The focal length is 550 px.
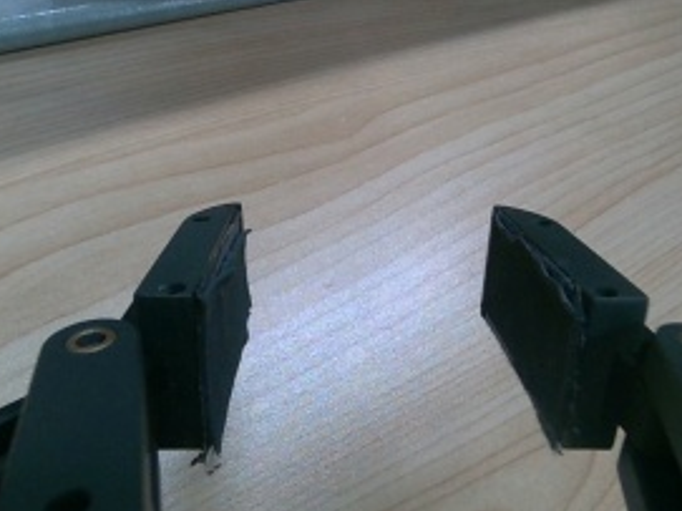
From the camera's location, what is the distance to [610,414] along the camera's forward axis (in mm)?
82

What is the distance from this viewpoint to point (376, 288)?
162 millimetres

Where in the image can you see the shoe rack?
(51, 18)

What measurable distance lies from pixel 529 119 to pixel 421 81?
4.7 centimetres

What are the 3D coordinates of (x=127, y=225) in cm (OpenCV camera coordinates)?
(-6.1, -0.9, 15.3)

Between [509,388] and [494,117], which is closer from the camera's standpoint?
[509,388]

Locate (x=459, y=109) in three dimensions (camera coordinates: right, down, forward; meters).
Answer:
(0.047, -0.058, 0.218)

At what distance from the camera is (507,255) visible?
100mm

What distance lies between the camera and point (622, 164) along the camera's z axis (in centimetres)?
22.3

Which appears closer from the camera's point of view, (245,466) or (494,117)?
(245,466)

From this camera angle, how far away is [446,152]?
20.2 centimetres

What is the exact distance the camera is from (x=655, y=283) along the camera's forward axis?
0.190m

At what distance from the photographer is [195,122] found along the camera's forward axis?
0.181 metres

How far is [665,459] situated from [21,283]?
0.142 metres

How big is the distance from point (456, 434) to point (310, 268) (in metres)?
0.061

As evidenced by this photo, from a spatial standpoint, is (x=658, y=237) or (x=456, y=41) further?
(x=456, y=41)

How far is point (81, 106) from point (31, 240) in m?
0.052

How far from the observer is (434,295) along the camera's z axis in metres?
0.166
